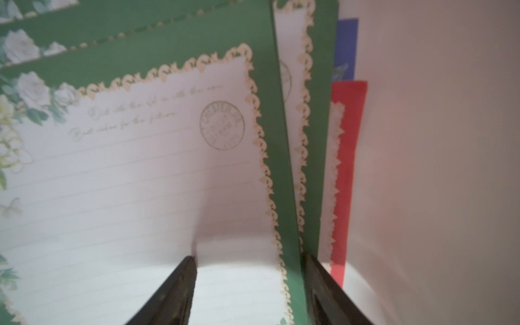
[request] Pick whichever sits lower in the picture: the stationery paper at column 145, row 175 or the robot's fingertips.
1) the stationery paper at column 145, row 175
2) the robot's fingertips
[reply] 2)
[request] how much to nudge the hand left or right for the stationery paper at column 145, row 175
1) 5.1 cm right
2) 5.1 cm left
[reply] 2)
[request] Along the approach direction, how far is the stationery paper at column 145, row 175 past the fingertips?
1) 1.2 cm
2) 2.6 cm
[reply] 1)
